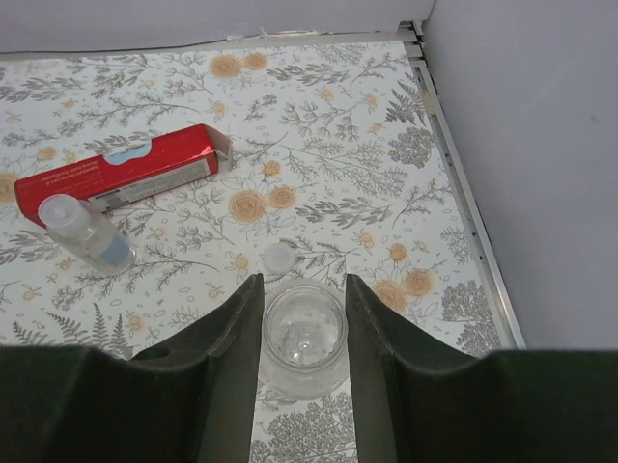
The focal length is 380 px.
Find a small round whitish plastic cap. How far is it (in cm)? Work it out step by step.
Position in the image: (63, 214)
Edges: (47, 198), (78, 230)
Apparent size = sqrt((78 - 47)^2 + (230 - 198)^2) = 45 px
Physical size ≈ 3.1 cm
Depth = focal length * physical size / apparent size = 380 * 3.1 / 45 = 26.2 cm
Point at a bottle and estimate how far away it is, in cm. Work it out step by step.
Position in the image: (78, 227)
Edges: (72, 253), (102, 213)
Apparent size = sqrt((102 - 72)^2 + (253 - 213)^2) = 50 px
Physical size ≈ 4.0 cm
Depth = focal length * physical size / apparent size = 380 * 4.0 / 50 = 30.4 cm
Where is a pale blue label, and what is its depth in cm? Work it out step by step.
Position in the image: (117, 253)
Edges: (108, 262), (125, 241)
Apparent size = sqrt((125 - 108)^2 + (262 - 241)^2) = 27 px
Physical size ≈ 2.4 cm
Depth = focal length * physical size / apparent size = 380 * 2.4 / 27 = 33.8 cm
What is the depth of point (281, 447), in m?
0.340
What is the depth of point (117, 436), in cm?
4.1
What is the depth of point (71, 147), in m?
0.427
